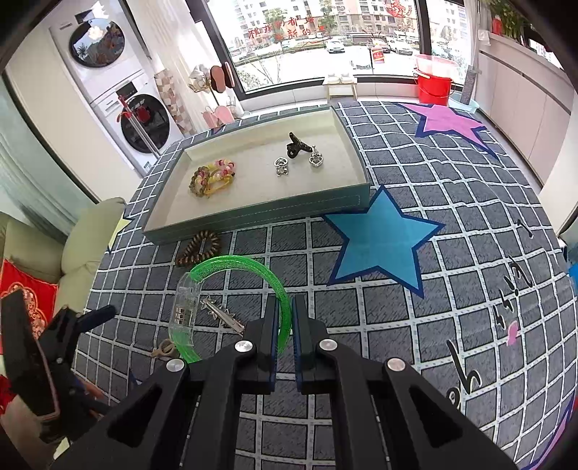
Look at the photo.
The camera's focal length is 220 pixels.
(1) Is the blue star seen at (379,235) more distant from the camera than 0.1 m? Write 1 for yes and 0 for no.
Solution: 1
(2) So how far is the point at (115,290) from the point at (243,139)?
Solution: about 0.332 m
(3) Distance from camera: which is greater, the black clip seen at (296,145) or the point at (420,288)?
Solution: the black clip seen at (296,145)
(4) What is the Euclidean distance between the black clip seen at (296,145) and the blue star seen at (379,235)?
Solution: about 0.171 m
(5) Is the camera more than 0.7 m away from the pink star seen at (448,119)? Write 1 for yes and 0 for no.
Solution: 0
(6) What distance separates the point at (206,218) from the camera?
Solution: about 0.236 m
